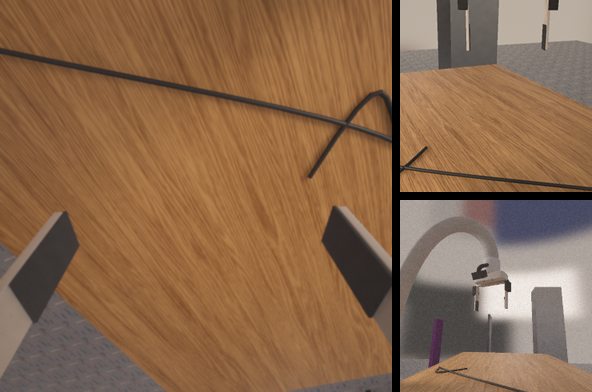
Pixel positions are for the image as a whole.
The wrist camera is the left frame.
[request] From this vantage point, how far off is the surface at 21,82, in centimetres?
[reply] Approximately 28.2 centimetres
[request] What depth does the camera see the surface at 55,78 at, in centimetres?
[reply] Approximately 27.9 centimetres
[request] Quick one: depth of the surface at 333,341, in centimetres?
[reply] Approximately 52.0 centimetres
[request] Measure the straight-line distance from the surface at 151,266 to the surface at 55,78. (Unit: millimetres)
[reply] Approximately 300 millimetres
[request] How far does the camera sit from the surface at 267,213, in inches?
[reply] Approximately 14.3 inches
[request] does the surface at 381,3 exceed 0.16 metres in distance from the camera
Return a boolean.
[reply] True
